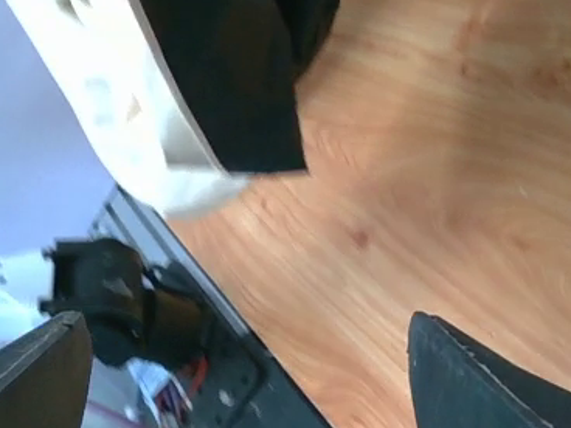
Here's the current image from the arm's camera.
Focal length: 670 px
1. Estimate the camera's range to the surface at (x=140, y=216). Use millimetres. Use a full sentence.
Along the camera's viewing axis, the surface at (x=140, y=216) is 768 mm out.
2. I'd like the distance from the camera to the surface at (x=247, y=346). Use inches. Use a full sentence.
The surface at (x=247, y=346) is at a depth of 21.5 in.
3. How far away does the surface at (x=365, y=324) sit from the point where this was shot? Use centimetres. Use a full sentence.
The surface at (x=365, y=324) appears at a camera distance of 46.8 cm.
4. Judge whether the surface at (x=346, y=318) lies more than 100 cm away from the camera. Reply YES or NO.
NO
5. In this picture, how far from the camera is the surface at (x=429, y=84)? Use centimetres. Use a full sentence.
The depth of the surface at (x=429, y=84) is 51.2 cm.
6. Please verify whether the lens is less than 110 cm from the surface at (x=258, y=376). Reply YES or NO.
YES
